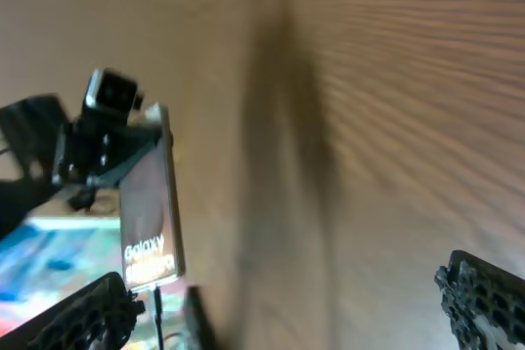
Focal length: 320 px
### Relative to the hand, does the phone fall on the left or right?
The answer is left.

### How far is the phone beyond where the jaws currently end, along the gripper axis?
The phone is 14.7 cm ahead.

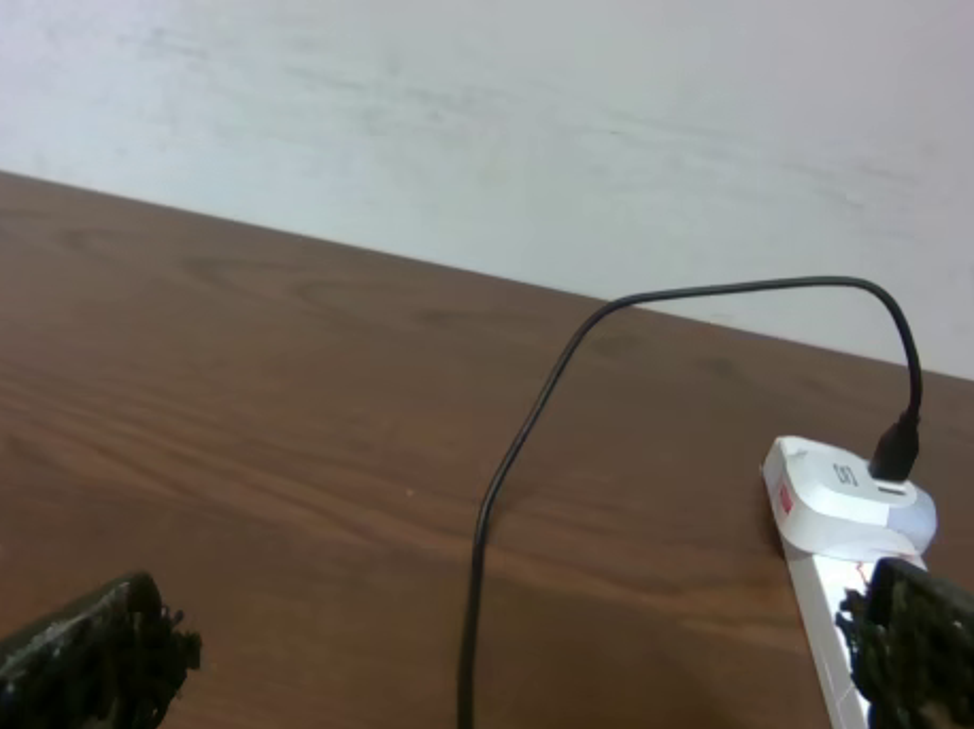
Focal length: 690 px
### Relative to the hand, does the white adapter at x=853, y=519 fall on the left or right?
The answer is right.

### How far is the white adapter at x=853, y=519 beyond where the jaws currently end, along the gripper axis?
The white adapter at x=853, y=519 is 19.4 cm ahead.

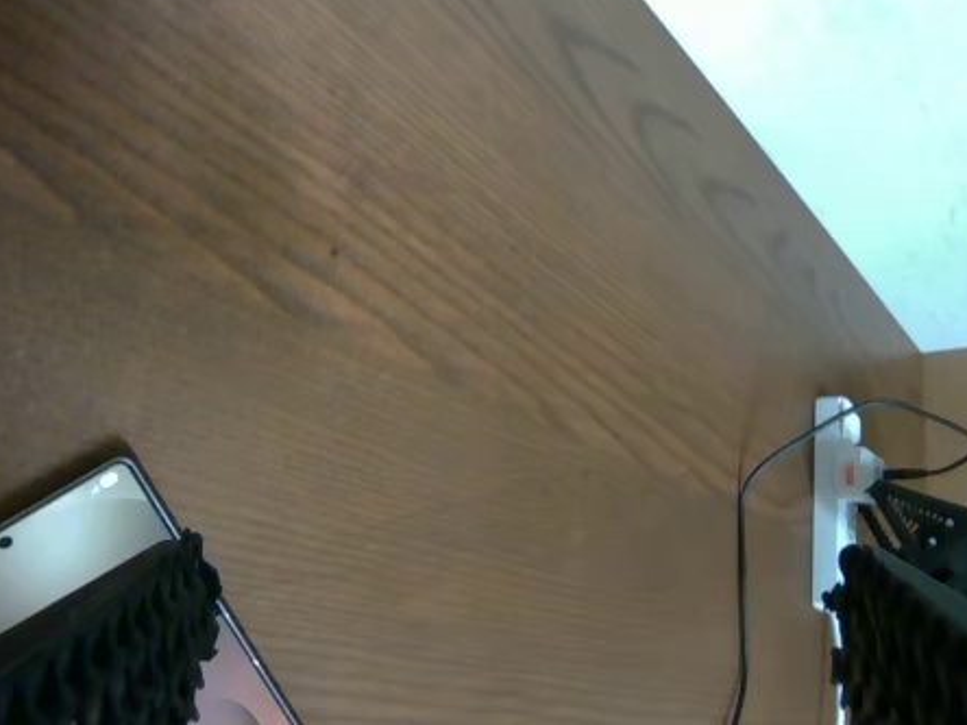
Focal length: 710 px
### Relative to the hand, does the phone fall on the left or right?
The answer is left.

### How far is the phone beyond where the jaws currently end, along the gripper axis?
The phone is 10.4 cm ahead.

